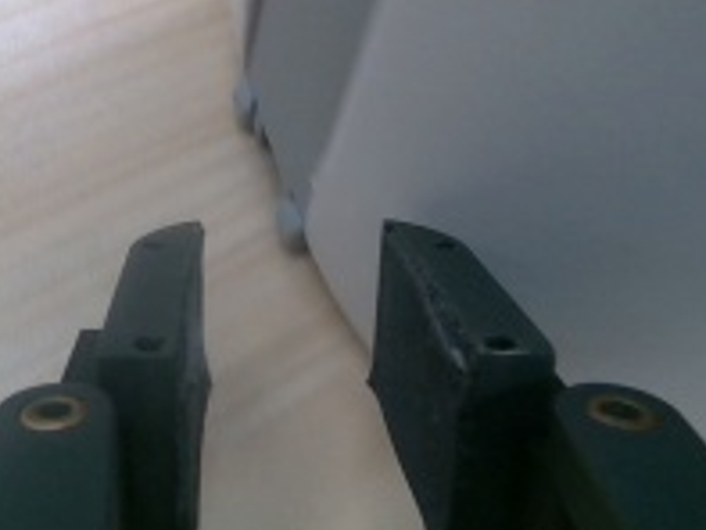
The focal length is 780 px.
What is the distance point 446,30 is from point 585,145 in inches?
0.74

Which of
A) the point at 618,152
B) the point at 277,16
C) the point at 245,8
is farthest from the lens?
the point at 245,8

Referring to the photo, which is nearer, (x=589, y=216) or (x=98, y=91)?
(x=589, y=216)

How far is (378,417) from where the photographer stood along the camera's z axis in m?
0.141

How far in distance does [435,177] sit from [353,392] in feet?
0.187

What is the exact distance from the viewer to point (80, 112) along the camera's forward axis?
0.155 meters

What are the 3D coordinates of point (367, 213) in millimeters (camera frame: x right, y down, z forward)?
(2, -8, 114)

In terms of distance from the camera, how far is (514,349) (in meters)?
0.079

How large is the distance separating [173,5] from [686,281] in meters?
0.134

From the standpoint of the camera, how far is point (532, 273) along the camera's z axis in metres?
0.098

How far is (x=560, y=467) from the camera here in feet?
0.241

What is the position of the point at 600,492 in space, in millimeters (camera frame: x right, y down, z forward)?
(19, 18, 66)

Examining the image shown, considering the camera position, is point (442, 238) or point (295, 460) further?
point (295, 460)

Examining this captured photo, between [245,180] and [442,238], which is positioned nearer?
[442,238]

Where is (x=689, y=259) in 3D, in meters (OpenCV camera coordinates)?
(0.034, -0.001, 0.088)

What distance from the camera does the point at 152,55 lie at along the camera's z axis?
0.169 m

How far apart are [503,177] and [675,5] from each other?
25 millimetres

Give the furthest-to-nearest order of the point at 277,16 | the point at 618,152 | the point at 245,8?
the point at 245,8 > the point at 277,16 > the point at 618,152

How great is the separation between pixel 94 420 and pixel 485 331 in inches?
1.54

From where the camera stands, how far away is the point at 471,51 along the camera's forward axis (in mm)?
86

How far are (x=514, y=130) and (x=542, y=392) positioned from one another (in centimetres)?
2.8

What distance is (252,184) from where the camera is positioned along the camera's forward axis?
159 millimetres

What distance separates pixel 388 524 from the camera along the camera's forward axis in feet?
0.433
